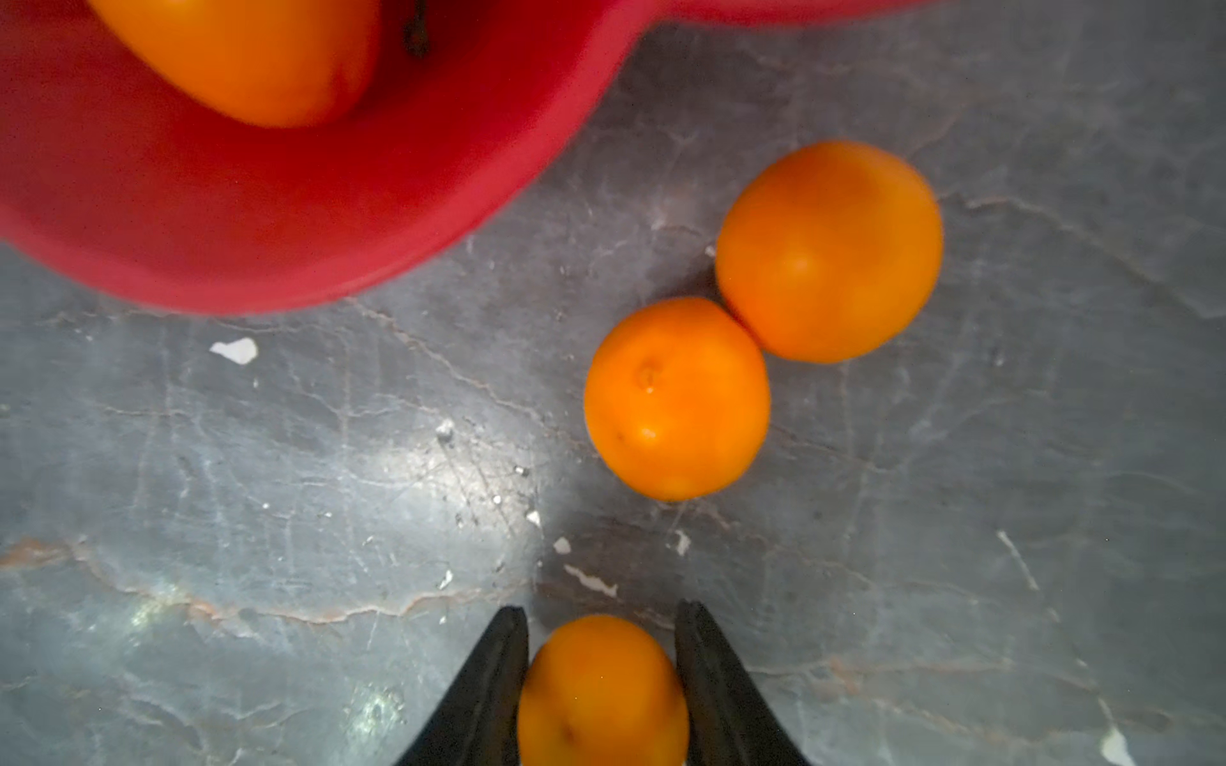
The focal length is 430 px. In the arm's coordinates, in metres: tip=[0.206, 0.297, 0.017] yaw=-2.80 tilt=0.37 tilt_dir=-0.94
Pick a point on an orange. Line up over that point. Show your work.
Orange: at (674, 394)
Spot straight below the gripper: (594, 624)
Error right in the image ≈ 0.015 m
Error up in the image ≈ 0.052 m
Image right, in the arm's axes = (cos(yaw), sin(yaw)) = (cos(-2.80), sin(-2.80)) = (-0.942, -0.335)
Image up, in the arm's axes = (-sin(yaw), cos(yaw)) = (0.335, -0.942)
Move = error right × image right + error up × image up = 0.015 × (-0.942, -0.335) + 0.052 × (0.335, -0.942) = (0.003, -0.054) m
Goal = tip + move = (0.206, 0.297) + (0.003, -0.054) = (0.209, 0.243) m
Distance to move = √(0.003² + (-0.054)²) = 0.054 m
Already lined up (within 0.02 m)? 0.054 ≥ 0.02, so no
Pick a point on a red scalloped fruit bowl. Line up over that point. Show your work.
Red scalloped fruit bowl: at (189, 211)
Spot straight below the gripper: (594, 624)
Error right in the image ≈ -0.042 m
Error up in the image ≈ 0.073 m
Image right, in the arm's axes = (cos(yaw), sin(yaw)) = (cos(-2.80), sin(-2.80)) = (-0.942, -0.335)
Image up, in the arm's axes = (-sin(yaw), cos(yaw)) = (0.335, -0.942)
Move = error right × image right + error up × image up = -0.042 × (-0.942, -0.335) + 0.073 × (0.335, -0.942) = (0.064, -0.055) m
Goal = tip + move = (0.206, 0.297) + (0.064, -0.055) = (0.270, 0.242) m
Distance to move = √(0.064² + (-0.055)²) = 0.084 m
Already lined up (within 0.02 m)? 0.084 ≥ 0.02, so no
